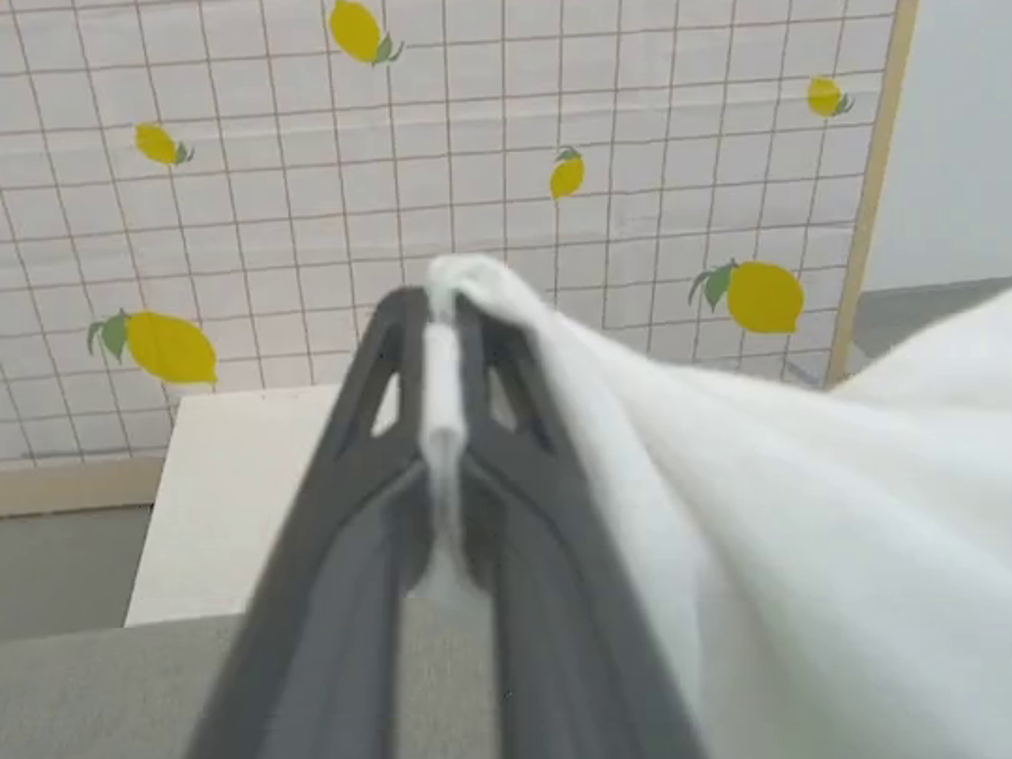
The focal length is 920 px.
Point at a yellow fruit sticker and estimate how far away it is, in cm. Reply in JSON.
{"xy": [173, 351], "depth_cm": 81.6}
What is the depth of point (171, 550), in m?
0.688
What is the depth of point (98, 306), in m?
0.789
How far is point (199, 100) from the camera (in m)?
0.707
